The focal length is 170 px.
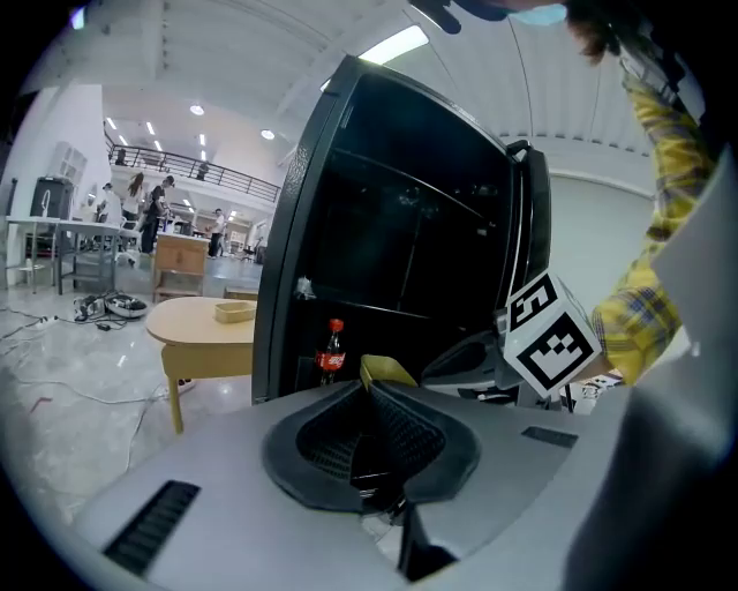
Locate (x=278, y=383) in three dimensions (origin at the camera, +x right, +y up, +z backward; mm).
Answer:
(-105, -104, -180)

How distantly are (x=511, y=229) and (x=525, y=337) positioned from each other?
0.804 ft

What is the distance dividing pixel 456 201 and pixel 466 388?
26.1 centimetres

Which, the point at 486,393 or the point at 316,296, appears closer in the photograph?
the point at 486,393

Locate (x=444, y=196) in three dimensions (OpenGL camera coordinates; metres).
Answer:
(0.118, 0.151, -0.234)

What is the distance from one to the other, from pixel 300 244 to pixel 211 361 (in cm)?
52.8

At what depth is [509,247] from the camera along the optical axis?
252mm

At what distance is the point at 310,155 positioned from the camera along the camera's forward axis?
0.15 m

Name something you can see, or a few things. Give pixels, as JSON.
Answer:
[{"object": "container", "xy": [388, 371]}]

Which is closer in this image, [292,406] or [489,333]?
[292,406]

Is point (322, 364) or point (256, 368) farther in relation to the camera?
point (322, 364)

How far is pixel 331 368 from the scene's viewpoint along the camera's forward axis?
321 mm

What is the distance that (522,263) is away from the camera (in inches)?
9.54

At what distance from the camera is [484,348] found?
0.568 feet

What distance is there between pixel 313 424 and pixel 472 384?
159 millimetres

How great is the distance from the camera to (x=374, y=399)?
9.7 centimetres

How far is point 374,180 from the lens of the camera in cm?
24.2

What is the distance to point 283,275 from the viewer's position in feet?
0.54
